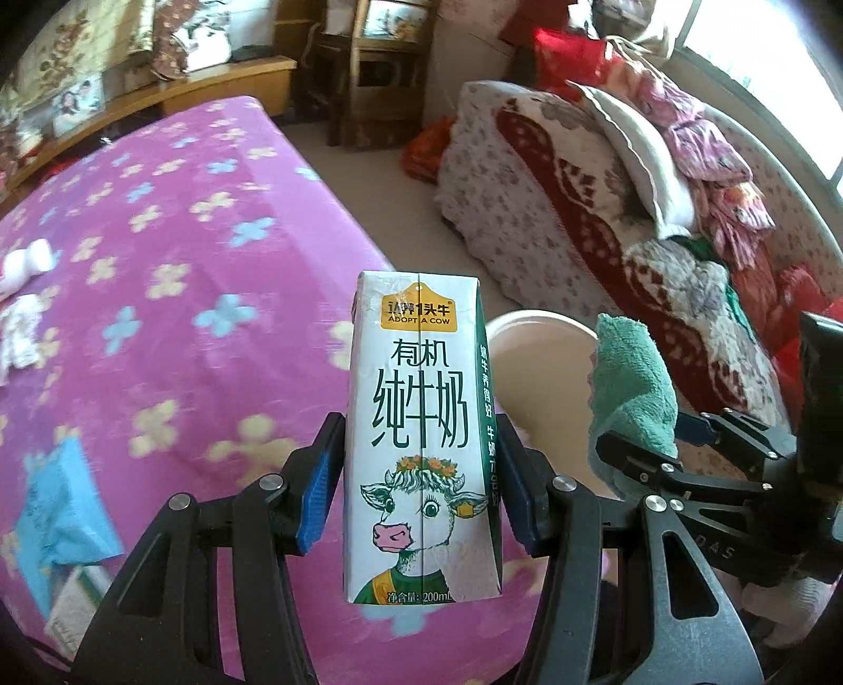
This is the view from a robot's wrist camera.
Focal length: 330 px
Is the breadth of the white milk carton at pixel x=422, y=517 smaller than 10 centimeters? yes
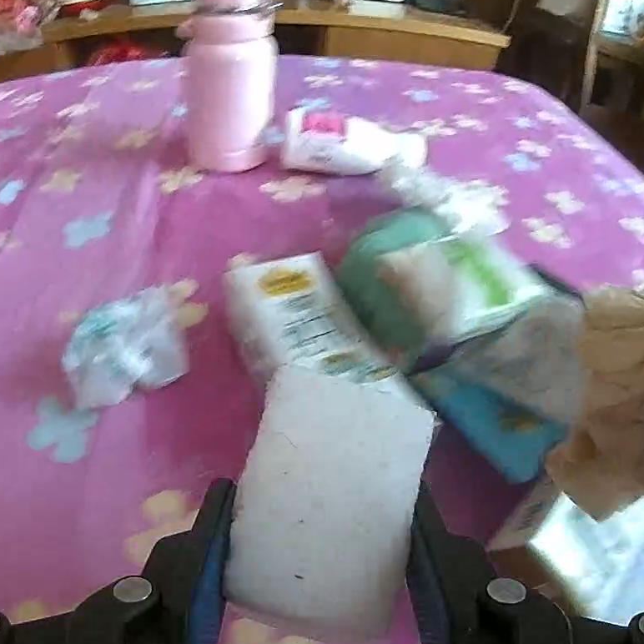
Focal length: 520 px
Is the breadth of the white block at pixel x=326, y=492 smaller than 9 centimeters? yes
